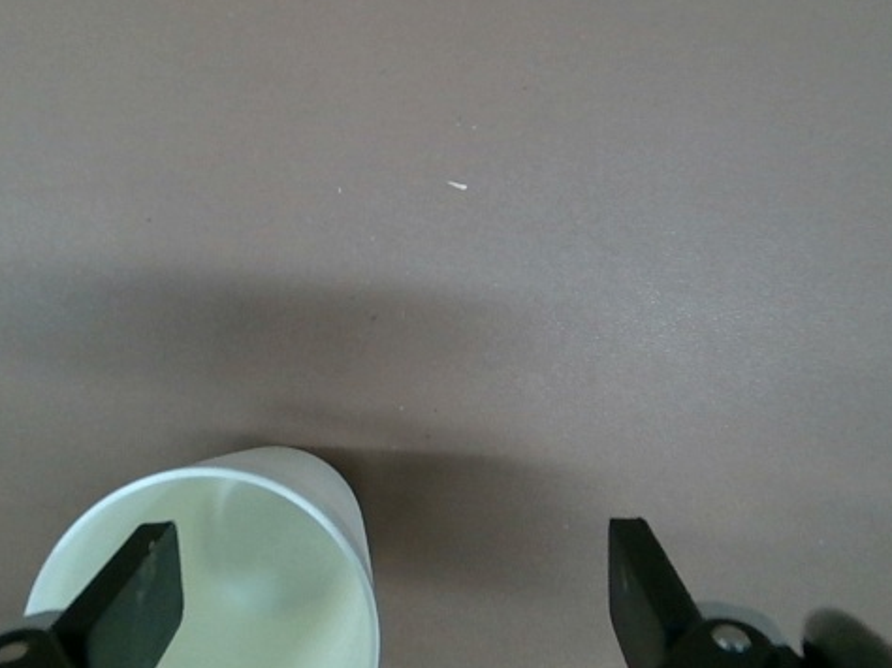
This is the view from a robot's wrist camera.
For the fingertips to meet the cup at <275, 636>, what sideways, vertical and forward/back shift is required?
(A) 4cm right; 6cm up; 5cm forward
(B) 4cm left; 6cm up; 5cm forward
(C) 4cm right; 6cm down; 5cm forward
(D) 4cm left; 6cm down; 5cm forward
(D) 4cm left; 6cm down; 5cm forward
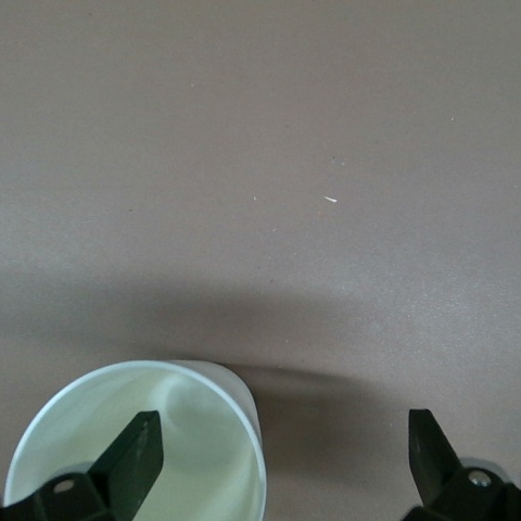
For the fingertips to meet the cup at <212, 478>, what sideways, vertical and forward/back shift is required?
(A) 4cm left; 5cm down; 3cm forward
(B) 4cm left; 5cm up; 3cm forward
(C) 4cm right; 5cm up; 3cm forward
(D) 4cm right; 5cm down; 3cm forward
(A) 4cm left; 5cm down; 3cm forward
